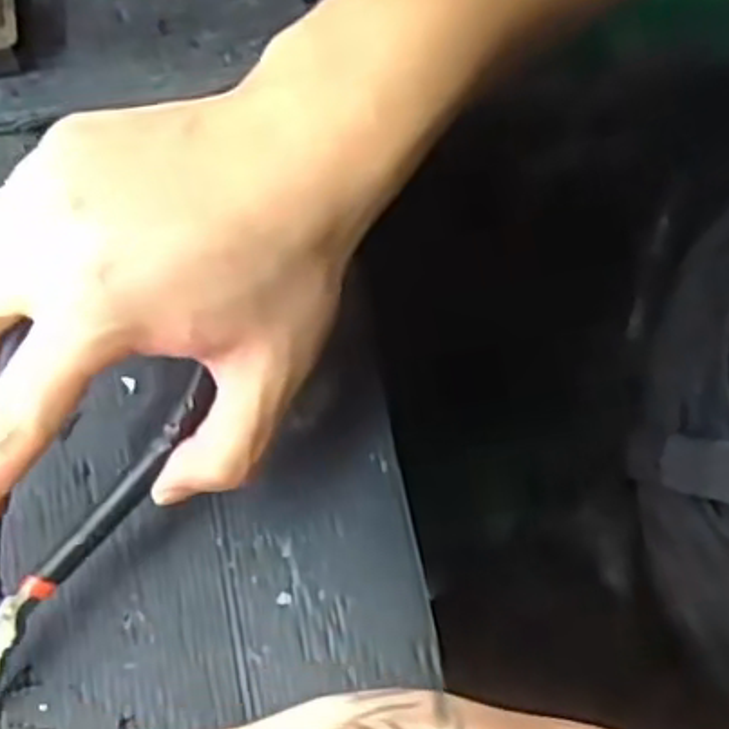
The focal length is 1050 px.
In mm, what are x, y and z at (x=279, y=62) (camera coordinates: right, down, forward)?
(-25, -87, 314)

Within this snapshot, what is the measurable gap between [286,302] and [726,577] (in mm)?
236

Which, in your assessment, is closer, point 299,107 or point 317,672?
point 299,107

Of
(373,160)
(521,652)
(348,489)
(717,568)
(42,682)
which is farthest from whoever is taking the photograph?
(521,652)

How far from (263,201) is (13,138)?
0.18 m

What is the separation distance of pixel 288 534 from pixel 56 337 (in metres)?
0.12

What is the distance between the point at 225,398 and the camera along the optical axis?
30.5 cm

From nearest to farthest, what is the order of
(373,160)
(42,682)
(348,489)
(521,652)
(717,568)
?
1. (373,160)
2. (42,682)
3. (348,489)
4. (717,568)
5. (521,652)

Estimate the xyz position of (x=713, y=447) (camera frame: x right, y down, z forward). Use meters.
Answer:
(0.141, 0.034, 0.435)

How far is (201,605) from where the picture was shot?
34.9cm

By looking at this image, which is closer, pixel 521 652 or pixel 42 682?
pixel 42 682

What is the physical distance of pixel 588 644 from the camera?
492mm

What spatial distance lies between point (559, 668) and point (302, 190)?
315 mm

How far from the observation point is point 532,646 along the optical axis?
540 millimetres

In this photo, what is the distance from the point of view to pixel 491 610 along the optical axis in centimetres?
59.0

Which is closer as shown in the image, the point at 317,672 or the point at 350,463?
the point at 317,672

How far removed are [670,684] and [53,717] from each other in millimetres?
258

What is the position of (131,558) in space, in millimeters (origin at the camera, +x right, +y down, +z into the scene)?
(-81, 67, 356)

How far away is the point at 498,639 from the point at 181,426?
321mm

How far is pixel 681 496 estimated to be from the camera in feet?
1.46

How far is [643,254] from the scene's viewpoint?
0.52 metres

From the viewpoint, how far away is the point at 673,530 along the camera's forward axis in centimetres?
44.8

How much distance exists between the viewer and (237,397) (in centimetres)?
30.3
